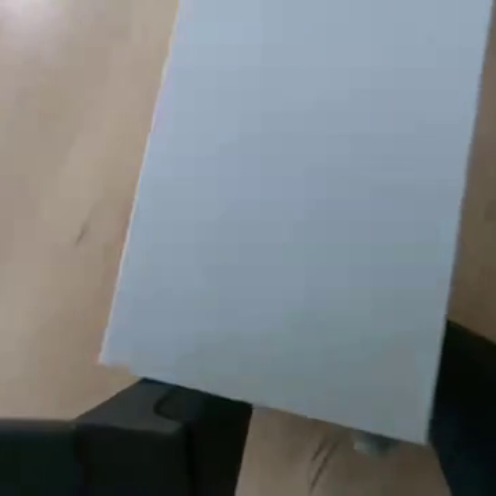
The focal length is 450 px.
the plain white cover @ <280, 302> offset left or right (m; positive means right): -0.011
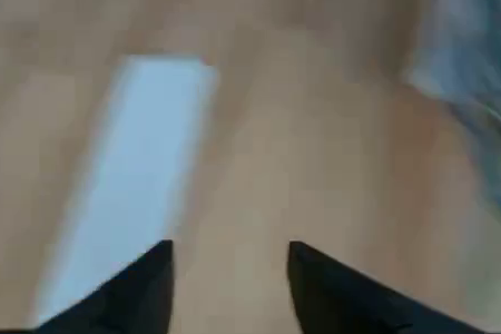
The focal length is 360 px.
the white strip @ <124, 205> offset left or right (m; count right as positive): -0.052
